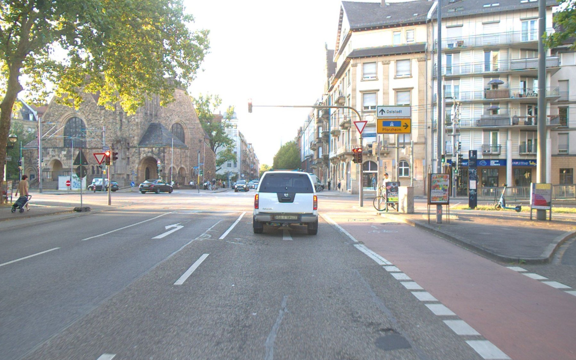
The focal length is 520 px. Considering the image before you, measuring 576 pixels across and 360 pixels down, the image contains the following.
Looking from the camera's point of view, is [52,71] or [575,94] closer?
[52,71]

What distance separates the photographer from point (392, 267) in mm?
9029

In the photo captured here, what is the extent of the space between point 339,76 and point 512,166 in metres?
25.3

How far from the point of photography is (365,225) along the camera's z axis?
17249mm

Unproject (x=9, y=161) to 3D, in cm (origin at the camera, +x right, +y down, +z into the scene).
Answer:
(-1621, -103, 3029)

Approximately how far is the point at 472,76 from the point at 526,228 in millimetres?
44733

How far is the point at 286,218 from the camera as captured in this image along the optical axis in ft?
46.3

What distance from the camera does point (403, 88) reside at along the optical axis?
5830cm

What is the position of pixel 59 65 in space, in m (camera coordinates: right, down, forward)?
(-14.77, -7.09, 33.61)

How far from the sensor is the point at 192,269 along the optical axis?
342 inches

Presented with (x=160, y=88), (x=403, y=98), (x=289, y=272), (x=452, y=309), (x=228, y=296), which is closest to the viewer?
(x=452, y=309)

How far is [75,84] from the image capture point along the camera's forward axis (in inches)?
1335

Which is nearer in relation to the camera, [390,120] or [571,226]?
[571,226]

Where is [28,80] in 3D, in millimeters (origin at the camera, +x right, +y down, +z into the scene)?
(-18070, -6603, 36342)

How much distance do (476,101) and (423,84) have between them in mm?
6002

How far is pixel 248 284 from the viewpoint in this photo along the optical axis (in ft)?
24.7

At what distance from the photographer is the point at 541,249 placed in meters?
10.7

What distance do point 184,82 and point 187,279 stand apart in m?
25.0

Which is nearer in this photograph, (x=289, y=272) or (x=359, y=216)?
(x=289, y=272)

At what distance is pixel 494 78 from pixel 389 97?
37.1 ft

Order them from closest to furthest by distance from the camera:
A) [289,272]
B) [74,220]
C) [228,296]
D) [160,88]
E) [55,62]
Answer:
[228,296], [289,272], [74,220], [160,88], [55,62]

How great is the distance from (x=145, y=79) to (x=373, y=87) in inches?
1310

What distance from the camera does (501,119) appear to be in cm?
5407
